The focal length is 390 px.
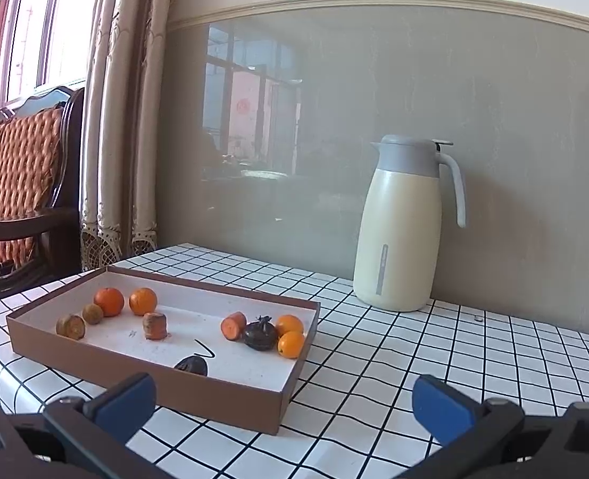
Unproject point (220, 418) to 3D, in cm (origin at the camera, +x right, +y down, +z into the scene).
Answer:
(-6.5, 15.5, 31.8)

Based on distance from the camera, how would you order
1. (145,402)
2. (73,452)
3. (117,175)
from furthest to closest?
(117,175)
(145,402)
(73,452)

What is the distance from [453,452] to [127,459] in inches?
2.40

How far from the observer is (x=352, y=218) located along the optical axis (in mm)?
754

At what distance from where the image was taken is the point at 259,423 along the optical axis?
0.310m

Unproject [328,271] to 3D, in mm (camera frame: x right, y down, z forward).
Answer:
(67, 63, 790)

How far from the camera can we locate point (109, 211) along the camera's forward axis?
0.846 m

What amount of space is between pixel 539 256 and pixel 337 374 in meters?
0.447

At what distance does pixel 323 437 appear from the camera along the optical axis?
0.312 meters

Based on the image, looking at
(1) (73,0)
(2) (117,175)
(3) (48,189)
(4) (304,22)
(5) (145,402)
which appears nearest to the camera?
(5) (145,402)

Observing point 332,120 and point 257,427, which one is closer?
point 257,427

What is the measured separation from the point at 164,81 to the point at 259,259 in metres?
0.514

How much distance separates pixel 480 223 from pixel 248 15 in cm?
65.2

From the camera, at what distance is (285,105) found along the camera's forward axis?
782mm

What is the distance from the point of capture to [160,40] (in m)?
0.813

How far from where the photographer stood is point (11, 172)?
1.015 m

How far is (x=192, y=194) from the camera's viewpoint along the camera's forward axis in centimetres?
91.2

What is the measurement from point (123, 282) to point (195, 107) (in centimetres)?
49.6

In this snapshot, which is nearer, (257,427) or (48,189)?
(257,427)

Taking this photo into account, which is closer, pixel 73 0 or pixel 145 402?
pixel 145 402

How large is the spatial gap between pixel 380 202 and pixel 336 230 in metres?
0.182

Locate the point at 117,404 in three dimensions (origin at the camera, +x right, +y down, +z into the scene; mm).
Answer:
(-48, 44, 93)

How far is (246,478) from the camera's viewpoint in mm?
256
